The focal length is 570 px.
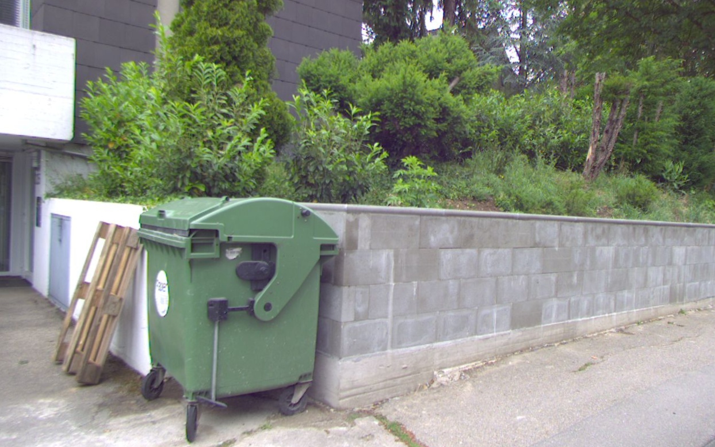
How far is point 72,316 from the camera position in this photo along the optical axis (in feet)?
16.6

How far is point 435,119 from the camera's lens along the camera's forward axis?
7.33 meters

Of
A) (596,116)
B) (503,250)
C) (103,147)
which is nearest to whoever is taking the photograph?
(503,250)

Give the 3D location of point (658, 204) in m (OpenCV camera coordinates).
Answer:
(5.49, -0.33, 10.13)

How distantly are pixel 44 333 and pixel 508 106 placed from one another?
906cm

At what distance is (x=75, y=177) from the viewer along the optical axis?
7818mm

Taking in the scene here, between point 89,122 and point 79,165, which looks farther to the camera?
point 79,165

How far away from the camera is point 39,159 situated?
8.52 m

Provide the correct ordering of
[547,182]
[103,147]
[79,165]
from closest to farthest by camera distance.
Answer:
[103,147] → [79,165] → [547,182]

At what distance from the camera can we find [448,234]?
4700 mm

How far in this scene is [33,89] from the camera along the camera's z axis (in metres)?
7.66

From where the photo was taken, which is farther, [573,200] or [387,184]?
[573,200]

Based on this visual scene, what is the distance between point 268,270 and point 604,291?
170 inches

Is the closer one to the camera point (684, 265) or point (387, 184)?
point (387, 184)

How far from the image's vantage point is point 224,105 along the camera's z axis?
546 centimetres

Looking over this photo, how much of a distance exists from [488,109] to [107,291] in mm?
7681

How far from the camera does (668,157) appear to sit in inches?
494

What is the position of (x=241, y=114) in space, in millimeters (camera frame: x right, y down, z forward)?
(-1097, -1003, 5559)

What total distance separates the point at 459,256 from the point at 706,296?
5428 millimetres

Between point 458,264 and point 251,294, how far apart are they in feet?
6.33

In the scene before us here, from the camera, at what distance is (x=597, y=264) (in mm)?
6154

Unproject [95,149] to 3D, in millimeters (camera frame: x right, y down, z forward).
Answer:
(-3101, -848, 6963)

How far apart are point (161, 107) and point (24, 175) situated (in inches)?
258
